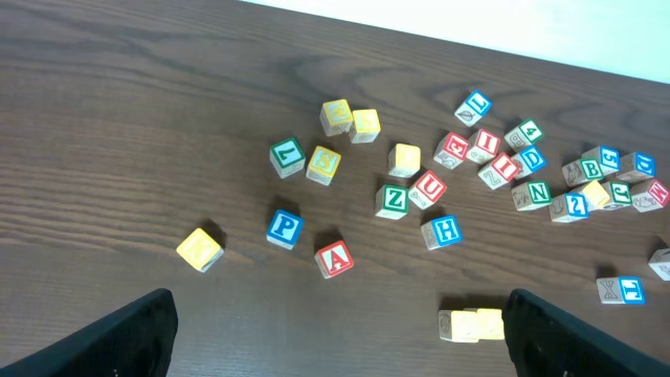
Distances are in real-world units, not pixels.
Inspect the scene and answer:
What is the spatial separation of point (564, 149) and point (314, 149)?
36.4 centimetres

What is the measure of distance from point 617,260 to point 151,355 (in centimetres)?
55.3

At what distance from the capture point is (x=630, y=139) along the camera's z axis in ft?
1.701

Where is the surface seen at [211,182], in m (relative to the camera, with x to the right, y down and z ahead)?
(-0.141, -0.007, 0.381)

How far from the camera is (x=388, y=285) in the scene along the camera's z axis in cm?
38.1

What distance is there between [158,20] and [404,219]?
403mm

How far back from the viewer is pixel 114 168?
1.204 feet

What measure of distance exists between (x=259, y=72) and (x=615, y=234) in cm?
52.4

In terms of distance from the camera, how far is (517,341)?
0.282 ft

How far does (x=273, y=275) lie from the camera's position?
36.2cm

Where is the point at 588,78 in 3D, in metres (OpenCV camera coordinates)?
(0.407, -0.179, 0.545)

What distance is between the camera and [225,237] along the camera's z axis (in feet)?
1.198

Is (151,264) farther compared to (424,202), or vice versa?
(424,202)

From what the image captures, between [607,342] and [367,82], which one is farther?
[367,82]

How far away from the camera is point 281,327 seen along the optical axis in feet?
1.139

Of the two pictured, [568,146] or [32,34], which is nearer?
[32,34]

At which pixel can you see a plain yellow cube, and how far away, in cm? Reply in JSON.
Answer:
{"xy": [199, 248], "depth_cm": 32.8}

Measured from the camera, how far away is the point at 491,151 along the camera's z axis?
42.6cm
